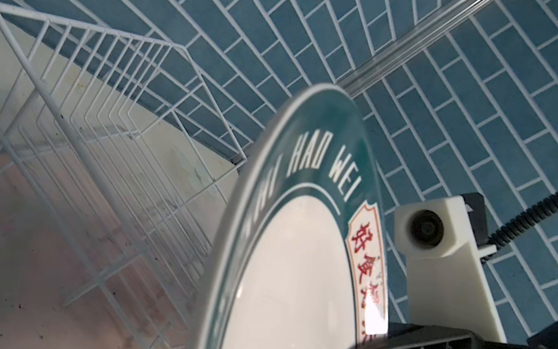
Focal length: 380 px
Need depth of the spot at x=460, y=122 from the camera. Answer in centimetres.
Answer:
84
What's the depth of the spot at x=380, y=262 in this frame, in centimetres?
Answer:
20
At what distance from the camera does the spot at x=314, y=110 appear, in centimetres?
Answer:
12
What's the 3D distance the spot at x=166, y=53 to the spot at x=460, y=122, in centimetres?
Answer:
56
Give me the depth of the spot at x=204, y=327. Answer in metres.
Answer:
0.06
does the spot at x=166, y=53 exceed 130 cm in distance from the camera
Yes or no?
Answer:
No
